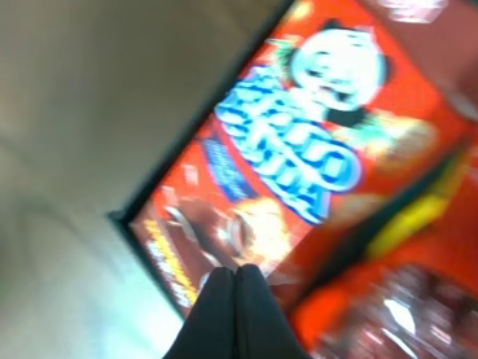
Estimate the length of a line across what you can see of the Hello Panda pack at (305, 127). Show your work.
Real size ≈ 6.8 cm
Edge pixels: (247, 65), (380, 205)
Size in the image = √((380 − 247)² + (205 − 65)²) = 193 px
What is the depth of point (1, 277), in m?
0.349
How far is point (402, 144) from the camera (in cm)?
13.1
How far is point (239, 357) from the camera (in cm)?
6.1
